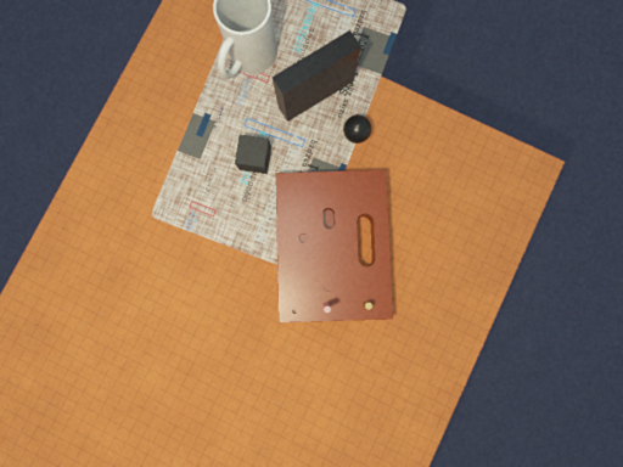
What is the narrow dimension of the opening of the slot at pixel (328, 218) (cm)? 1.6
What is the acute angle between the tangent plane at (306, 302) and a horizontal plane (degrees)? 0
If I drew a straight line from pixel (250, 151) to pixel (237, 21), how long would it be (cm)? 19.1
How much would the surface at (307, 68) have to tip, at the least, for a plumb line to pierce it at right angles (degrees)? 0
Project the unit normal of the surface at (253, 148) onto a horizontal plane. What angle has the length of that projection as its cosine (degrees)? 90
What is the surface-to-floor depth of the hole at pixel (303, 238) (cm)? 0.7
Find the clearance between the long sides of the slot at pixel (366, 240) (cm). 2.3
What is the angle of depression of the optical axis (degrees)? 85
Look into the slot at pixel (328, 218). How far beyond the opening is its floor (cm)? 2.0
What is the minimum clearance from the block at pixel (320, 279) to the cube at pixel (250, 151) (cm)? 1.6
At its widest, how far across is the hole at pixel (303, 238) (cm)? 1.3
